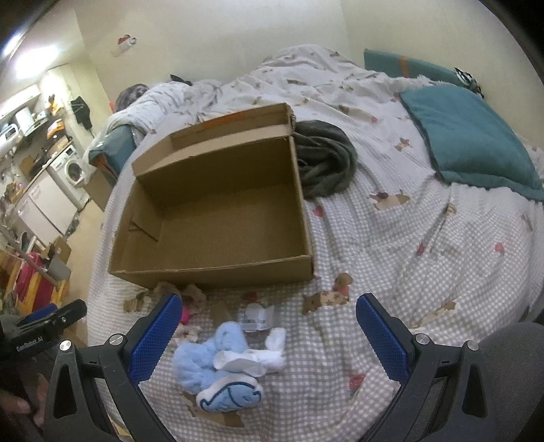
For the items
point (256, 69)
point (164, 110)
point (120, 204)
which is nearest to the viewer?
point (120, 204)

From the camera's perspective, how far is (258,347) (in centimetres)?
21.6

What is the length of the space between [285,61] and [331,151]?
1.072m

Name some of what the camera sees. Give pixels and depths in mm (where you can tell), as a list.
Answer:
- dark grey garment [324, 160]: 355 mm
- open cardboard box [218, 274]: 220 mm
- crumpled duvet [305, 78]: 889 mm
- teal cushion [472, 133]
- white cloth [269, 354]: 181 mm
- light blue fluffy cloth [207, 354]: 192 mm

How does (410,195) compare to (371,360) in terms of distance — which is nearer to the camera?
(371,360)

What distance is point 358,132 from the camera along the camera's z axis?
44.4cm

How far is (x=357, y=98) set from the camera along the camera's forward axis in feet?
2.020

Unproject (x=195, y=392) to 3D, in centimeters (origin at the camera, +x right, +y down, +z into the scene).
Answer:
(-8.1, 16.9, 16.9)

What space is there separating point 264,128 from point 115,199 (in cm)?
42.9

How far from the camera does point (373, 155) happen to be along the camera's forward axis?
1.236 ft

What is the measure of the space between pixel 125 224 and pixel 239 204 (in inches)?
7.90

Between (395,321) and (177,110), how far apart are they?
1.186 m

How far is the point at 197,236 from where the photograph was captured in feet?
1.140

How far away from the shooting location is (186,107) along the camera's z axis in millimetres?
931

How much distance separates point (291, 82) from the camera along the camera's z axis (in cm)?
88.5

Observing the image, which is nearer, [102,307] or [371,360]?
[371,360]

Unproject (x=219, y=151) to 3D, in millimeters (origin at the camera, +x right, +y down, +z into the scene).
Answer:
(-76, -124, 287)

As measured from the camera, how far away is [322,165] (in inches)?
13.99
